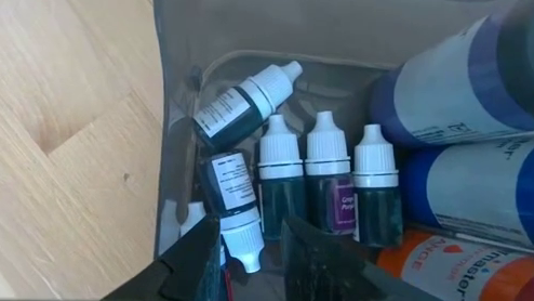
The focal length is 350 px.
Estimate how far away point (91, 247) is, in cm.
15.2
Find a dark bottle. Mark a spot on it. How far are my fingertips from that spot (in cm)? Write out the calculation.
Where the fingertips would meet: pixel (254, 236), depth ≈ 10.9 cm
Dark bottle: pixel (231, 118), depth ≈ 13.4 cm
Forward = object depth - fingertip depth = 13.4 - 10.9 = 2.5 cm
Right of the fingertips ≈ -0.6 cm
Down from the fingertips ≈ -4.0 cm
Distance = √(forward² + right² + down²) = √(2.5² + (-0.6)² + (-4.0)²) = 4.8 cm
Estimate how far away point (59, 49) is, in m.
0.151
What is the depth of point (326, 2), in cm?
15.4
